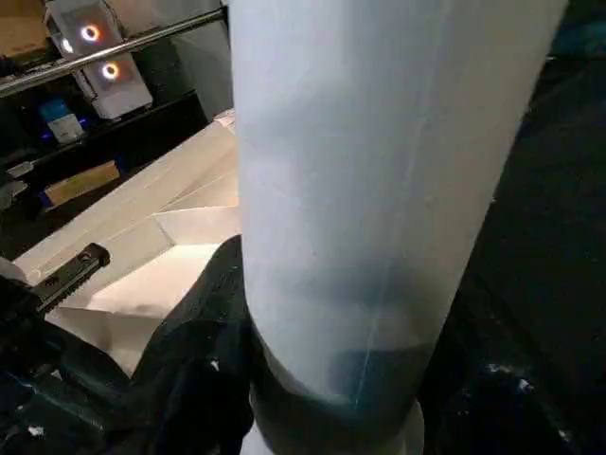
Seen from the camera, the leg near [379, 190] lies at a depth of 48 mm.
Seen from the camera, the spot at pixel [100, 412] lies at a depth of 177 mm.
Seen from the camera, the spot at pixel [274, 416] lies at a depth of 78 mm.
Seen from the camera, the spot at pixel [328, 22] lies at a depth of 40 mm.
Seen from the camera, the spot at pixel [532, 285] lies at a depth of 187 mm.
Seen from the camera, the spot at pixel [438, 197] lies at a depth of 50 mm.
